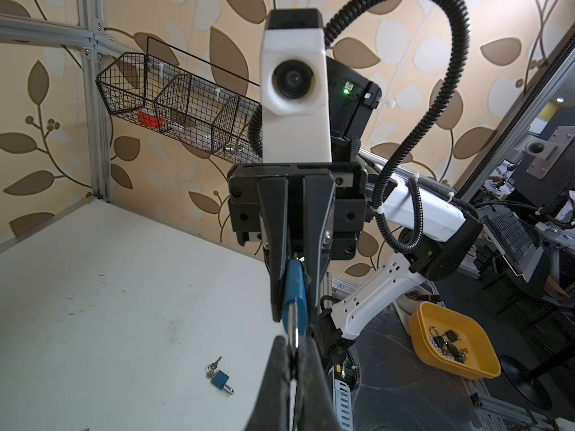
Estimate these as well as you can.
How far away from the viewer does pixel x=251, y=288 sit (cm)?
Approximately 69.5 cm
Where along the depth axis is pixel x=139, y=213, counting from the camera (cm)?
Approximately 86.1 cm
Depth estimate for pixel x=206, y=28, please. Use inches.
Approximately 22.7 in
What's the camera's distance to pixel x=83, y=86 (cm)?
Approximately 64.4 cm
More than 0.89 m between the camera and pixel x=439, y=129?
No
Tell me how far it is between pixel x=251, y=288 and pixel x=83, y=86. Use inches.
Approximately 26.4 in
